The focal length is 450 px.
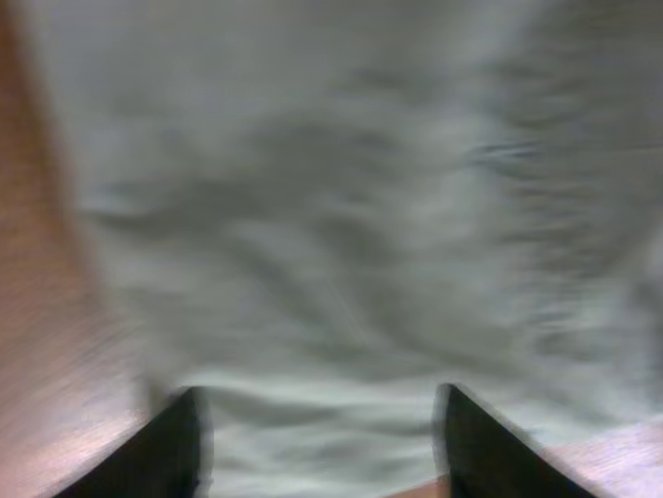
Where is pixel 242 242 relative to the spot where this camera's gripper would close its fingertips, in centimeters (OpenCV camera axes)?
(-3.5, -3.6, 9.2)

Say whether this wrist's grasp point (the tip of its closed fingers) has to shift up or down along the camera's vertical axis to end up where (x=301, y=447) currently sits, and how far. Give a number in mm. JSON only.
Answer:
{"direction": "down", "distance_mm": 66}

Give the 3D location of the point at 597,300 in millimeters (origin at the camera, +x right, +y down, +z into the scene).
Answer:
(127, 25, 213)

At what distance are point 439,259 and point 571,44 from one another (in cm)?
9.8

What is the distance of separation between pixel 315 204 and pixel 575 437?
7.52 inches

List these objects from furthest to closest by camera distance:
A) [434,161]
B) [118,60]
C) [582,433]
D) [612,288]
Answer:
[582,433]
[612,288]
[434,161]
[118,60]

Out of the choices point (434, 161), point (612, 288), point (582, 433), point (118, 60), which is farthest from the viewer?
point (582, 433)

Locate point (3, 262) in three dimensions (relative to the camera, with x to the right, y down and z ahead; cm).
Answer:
(-13.4, 0.5, 18.0)

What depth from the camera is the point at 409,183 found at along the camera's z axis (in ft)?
0.609

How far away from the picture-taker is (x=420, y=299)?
204mm

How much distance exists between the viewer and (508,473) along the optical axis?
61 millimetres

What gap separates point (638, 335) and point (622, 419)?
0.052 m

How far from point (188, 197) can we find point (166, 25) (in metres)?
0.062

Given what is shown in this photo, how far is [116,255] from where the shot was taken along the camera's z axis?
0.184 meters

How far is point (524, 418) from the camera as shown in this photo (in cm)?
23.2

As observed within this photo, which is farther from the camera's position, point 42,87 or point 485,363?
point 485,363

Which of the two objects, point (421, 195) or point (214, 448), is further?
point (214, 448)

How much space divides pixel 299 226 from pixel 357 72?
6.4cm

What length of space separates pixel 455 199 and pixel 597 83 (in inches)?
2.84

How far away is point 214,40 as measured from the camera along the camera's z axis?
161mm

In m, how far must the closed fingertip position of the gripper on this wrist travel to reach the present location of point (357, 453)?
0.152

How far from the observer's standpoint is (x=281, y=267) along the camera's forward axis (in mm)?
192

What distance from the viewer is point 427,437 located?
0.230 meters

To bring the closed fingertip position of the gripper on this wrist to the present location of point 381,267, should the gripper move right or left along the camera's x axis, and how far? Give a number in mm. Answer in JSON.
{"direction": "right", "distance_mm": 24}

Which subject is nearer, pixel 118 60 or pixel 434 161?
pixel 118 60

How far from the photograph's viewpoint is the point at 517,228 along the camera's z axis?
7.76 inches

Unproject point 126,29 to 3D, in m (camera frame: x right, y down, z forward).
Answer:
(-0.073, -0.078, 0.158)
